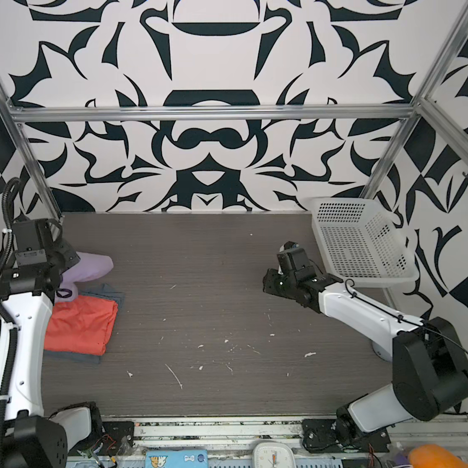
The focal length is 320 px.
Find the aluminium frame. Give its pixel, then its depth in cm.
(18, 115), 94.4 cm
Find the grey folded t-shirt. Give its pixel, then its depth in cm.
(111, 292), 100.6 cm
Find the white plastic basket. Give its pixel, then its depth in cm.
(360, 244), 113.9 cm
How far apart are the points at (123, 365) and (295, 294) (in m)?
0.505
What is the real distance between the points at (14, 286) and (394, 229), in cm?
111.2
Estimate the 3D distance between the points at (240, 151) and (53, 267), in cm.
75.5
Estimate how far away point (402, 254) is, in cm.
99.6
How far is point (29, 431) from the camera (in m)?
0.377
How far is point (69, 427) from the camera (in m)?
0.563
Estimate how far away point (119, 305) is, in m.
0.971
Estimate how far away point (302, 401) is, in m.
0.815
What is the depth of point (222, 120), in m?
0.987
